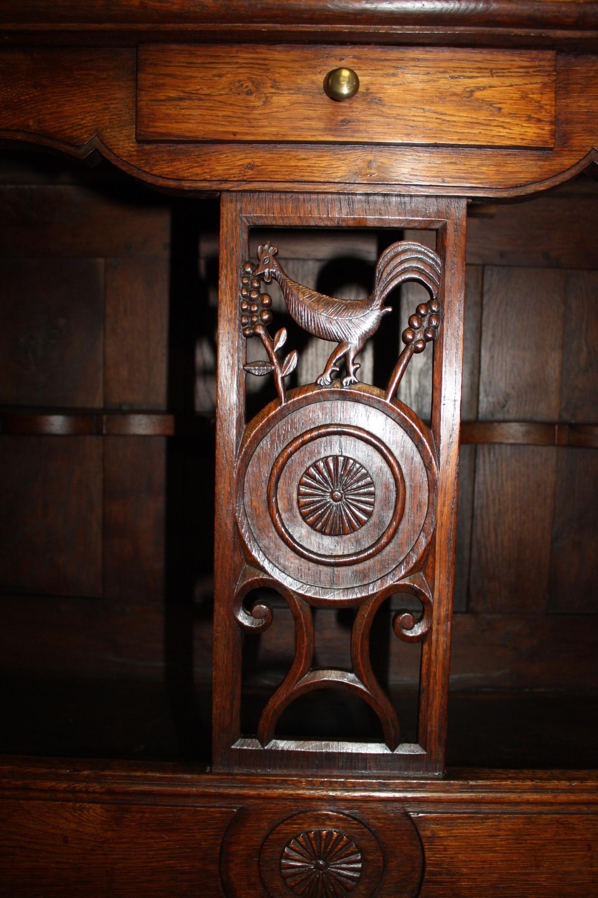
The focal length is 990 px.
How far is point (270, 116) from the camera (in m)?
0.691
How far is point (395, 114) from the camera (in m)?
0.689
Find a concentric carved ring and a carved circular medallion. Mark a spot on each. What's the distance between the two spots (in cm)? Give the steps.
Concentric carved ring: pixel (317, 436), depth ≈ 71.2 cm
Carved circular medallion: pixel (336, 493), depth ≈ 71.4 cm
Offset across the image ≈ 4.3 cm
Depth offset = 71.4 − 71.2 = 0.2 cm
Total distance = √(offset across the image² + depth offset²) = √(4.3² + 0.2²) = 4.3 cm
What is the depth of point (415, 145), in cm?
69.2
